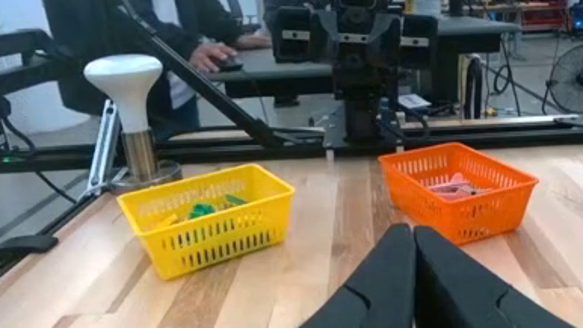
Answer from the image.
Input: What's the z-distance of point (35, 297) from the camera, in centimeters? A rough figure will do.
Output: 48 cm
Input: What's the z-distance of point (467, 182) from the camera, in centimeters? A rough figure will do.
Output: 56 cm
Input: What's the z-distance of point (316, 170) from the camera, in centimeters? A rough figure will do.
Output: 72 cm
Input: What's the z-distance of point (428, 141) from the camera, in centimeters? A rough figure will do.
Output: 75 cm
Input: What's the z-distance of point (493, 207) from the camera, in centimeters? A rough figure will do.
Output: 46 cm
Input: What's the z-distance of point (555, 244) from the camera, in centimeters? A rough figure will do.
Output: 45 cm
